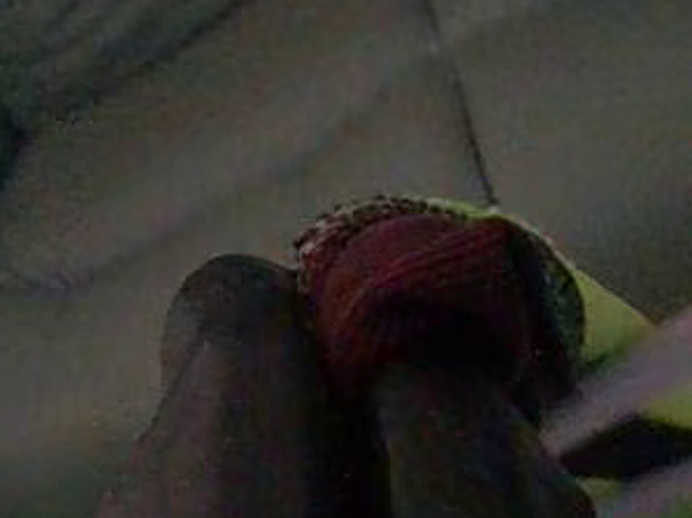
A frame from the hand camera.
Comparing how far pixel (15, 110) and pixel (467, 256) are from the camera, the farther is pixel (15, 110).
Relative to the camera, pixel (574, 82) sits at a depth of 24 inches.
The distance from the camera to pixel (307, 186) is 27 inches.
The distance from the camera to pixel (77, 89) comes out to 38 inches.
